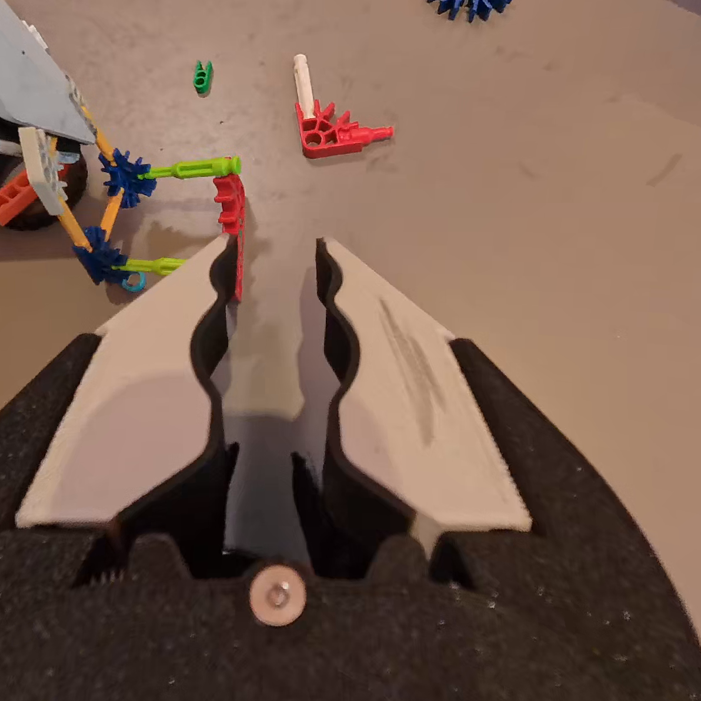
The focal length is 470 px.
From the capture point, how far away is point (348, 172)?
0.182 meters

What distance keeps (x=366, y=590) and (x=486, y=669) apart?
1.3 cm

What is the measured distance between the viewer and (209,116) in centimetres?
18.4

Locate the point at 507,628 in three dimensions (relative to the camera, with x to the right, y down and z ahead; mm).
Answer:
(15, 28, 56)

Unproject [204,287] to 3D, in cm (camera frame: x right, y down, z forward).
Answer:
(-3.5, -1.5, 10.4)

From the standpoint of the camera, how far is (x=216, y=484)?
7.4cm

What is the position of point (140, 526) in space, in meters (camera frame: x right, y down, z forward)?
(-0.029, 0.023, 0.063)

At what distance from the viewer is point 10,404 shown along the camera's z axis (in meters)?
0.074

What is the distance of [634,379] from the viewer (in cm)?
17.4

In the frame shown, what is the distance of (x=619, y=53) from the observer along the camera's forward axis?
19.8cm

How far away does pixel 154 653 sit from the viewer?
0.049 meters

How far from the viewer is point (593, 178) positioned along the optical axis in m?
0.187

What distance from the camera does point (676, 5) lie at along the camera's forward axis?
8.01 inches
